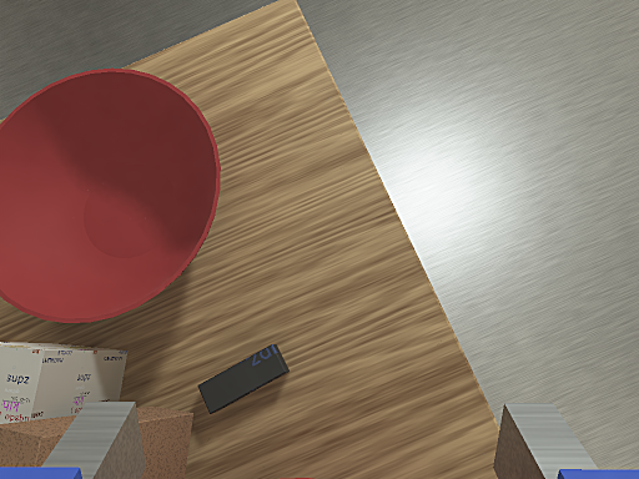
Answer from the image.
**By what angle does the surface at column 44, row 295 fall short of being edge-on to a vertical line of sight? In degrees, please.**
30

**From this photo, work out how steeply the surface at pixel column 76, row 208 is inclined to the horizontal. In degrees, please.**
13

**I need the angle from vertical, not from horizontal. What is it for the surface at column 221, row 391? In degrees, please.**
90

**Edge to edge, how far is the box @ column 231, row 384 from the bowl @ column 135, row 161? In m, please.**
0.071

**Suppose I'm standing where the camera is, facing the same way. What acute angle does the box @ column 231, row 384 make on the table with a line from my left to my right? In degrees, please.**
28

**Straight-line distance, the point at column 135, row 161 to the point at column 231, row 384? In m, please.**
0.203

